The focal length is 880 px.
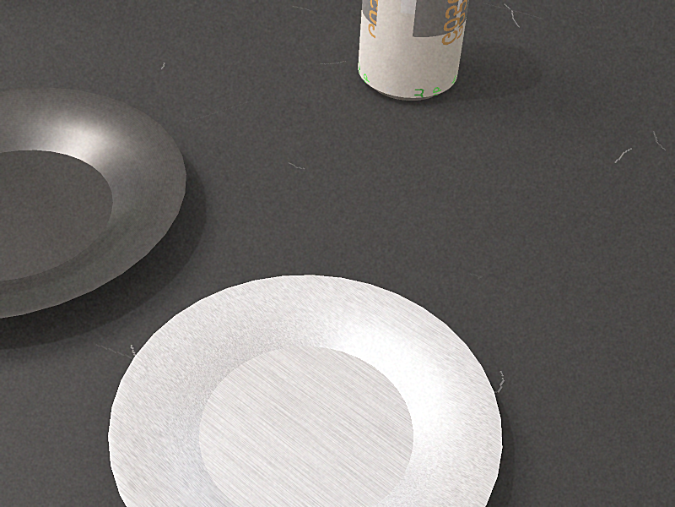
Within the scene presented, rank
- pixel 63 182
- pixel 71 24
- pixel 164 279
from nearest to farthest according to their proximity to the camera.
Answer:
pixel 164 279, pixel 63 182, pixel 71 24

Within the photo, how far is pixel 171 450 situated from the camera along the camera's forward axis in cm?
34.1

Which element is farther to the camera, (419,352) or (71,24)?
(71,24)

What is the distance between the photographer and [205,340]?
0.38 meters

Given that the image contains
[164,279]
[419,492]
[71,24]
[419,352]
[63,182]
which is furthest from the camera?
[71,24]

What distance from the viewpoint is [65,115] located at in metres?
0.49

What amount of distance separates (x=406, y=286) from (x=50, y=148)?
0.693 ft

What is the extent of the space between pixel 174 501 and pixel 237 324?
89 millimetres

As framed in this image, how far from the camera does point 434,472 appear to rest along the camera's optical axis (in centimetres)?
33.8

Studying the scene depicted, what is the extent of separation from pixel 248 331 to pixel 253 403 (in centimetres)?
3.5

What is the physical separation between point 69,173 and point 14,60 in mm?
130

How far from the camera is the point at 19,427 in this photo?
0.36 meters

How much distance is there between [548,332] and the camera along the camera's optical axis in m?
0.41

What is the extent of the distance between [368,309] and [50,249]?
0.518 ft

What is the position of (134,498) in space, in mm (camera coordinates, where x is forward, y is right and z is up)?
(321, -74, -89)

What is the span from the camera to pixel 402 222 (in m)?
0.46

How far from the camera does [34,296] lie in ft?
1.28

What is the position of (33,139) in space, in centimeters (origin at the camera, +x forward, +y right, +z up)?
(48.4, -16.7, 6.3)

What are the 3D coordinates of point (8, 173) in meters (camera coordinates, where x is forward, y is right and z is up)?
(0.466, -0.173, 0.042)

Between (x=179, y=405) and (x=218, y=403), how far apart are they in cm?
1.6

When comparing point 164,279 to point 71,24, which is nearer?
point 164,279

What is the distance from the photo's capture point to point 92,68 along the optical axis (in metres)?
0.55

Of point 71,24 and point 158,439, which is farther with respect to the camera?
point 71,24
